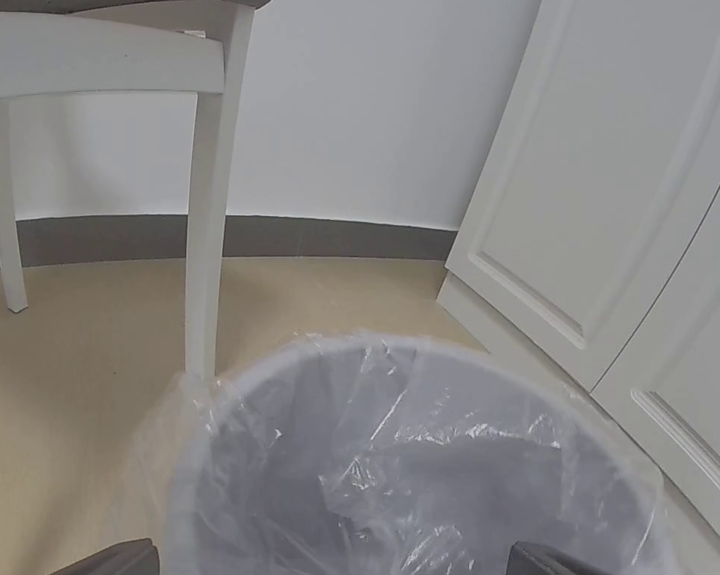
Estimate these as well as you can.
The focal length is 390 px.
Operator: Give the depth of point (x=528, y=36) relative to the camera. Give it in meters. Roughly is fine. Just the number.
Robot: 0.85
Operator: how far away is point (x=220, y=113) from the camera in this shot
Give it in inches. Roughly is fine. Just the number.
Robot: 11
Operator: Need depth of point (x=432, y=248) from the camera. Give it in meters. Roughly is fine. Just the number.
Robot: 1.08
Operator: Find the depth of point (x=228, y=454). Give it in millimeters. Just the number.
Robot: 146
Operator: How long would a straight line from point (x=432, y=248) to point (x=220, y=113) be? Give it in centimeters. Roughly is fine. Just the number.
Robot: 86
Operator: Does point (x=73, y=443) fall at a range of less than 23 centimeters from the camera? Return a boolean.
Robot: false
